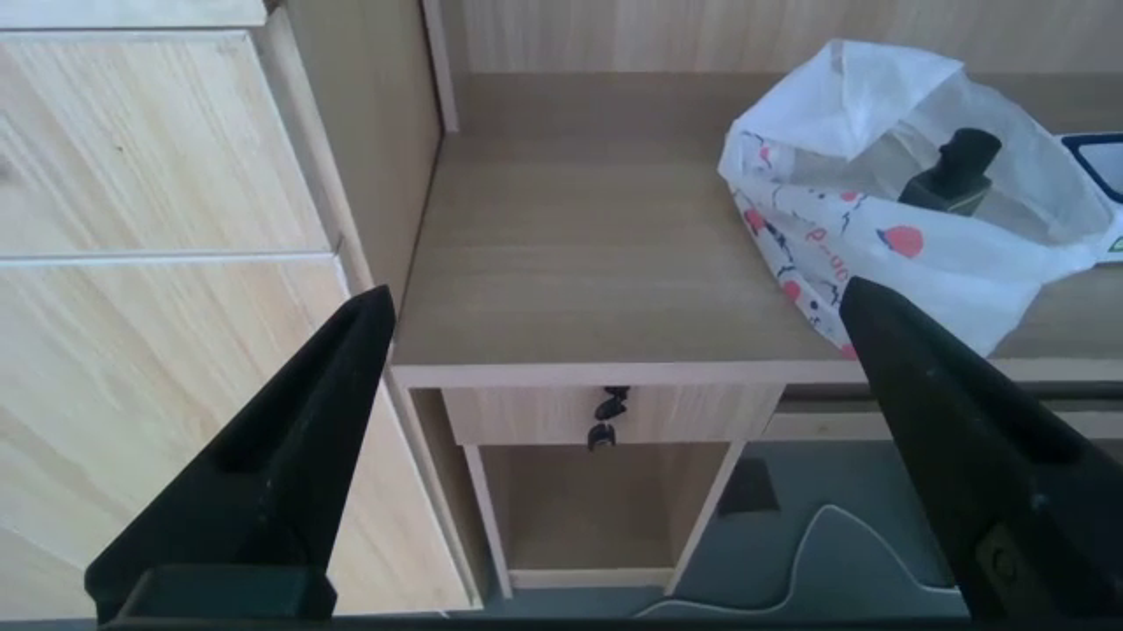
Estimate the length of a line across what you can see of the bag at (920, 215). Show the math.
Physical span ≈ 29.4 cm
Edge pixels: (796, 68), (1014, 327)
Apparent span = √((1014 - 796)² + (327 - 68)²) = 339 px
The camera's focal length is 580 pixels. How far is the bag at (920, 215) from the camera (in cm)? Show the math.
Distance from the camera = focal length · physical span / apparent span = 580 · 29.4 / 339 = 50.3 cm
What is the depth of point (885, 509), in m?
1.099
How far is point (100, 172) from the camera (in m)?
0.309
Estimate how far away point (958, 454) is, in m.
0.090
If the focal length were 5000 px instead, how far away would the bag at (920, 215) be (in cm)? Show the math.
Distance from the camera = focal length · physical span / apparent span = 5000 · 29.4 / 339 = 433.6 cm
